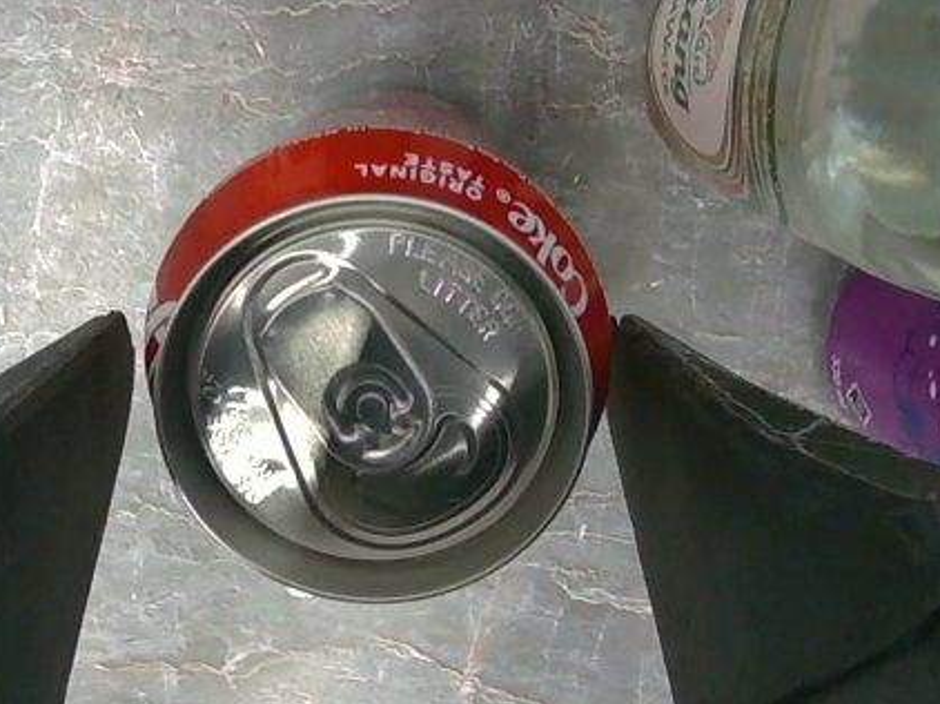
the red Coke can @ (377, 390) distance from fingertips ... 3.6cm.
